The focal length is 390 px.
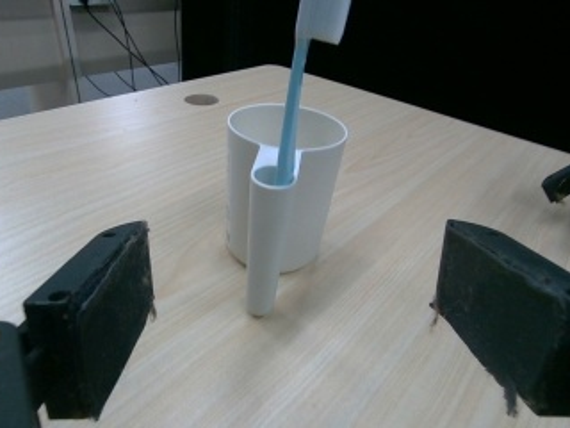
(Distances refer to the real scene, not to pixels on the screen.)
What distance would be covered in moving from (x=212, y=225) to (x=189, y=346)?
11.4cm

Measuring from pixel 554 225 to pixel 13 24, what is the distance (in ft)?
5.058

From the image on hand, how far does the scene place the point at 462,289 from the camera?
0.091 metres

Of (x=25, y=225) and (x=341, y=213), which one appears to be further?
(x=341, y=213)

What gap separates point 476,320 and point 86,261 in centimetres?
8.3

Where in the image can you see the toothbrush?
(293,98)

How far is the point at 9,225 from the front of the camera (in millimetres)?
280

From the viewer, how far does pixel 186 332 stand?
0.727ft

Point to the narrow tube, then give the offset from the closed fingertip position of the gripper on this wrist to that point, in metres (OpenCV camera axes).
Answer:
(269, 234), offset (-0.012, 0.003, 0.079)

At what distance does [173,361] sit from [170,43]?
5.742 ft

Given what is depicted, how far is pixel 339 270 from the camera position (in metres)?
0.281

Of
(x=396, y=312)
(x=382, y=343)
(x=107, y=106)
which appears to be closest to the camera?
(x=382, y=343)

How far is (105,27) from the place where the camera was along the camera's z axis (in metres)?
1.424

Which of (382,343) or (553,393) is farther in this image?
(382,343)

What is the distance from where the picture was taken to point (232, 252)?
0.905 feet

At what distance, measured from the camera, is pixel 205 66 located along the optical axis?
143.8 centimetres

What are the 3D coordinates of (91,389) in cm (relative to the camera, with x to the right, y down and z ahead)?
(-3.5, 3.1, 6.7)

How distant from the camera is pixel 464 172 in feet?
1.438

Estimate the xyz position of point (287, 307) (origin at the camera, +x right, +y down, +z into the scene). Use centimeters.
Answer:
(0.1, 6.0, 24.7)
